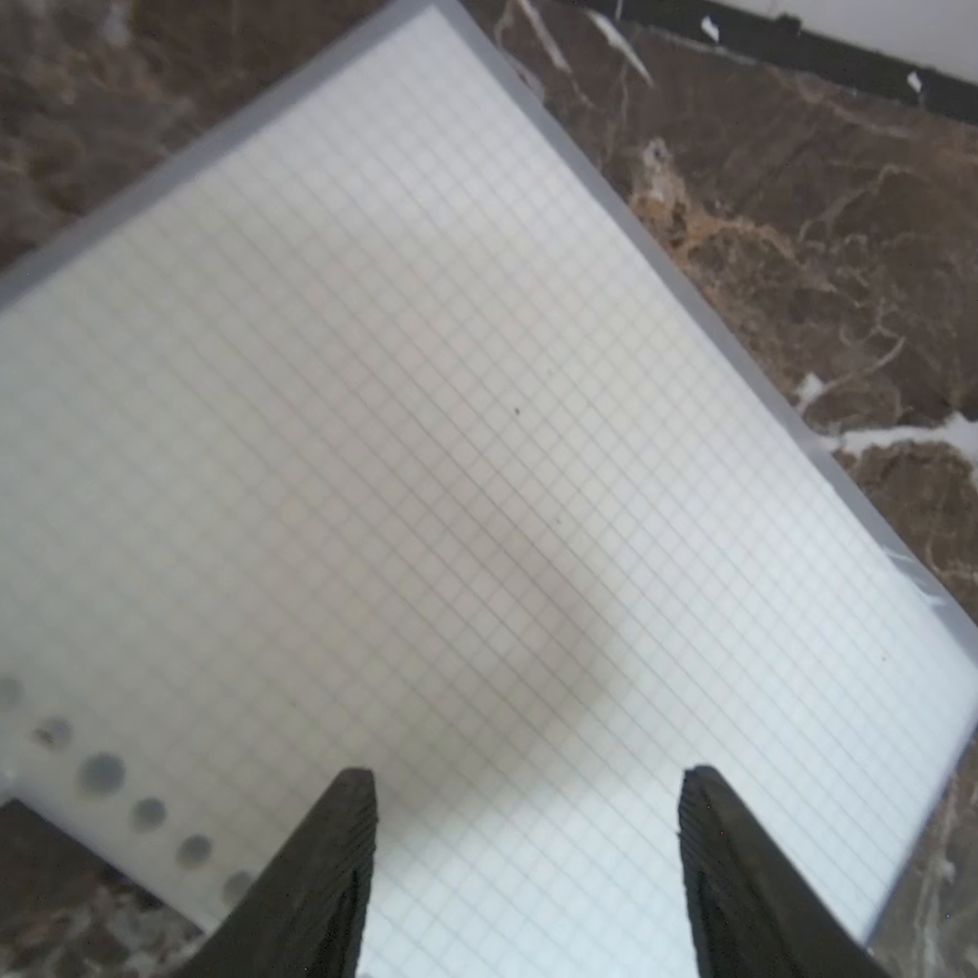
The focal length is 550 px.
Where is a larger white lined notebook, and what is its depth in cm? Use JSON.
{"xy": [343, 470], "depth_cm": 11.0}
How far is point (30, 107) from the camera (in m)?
0.10
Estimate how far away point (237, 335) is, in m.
0.11
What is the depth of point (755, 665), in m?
0.13
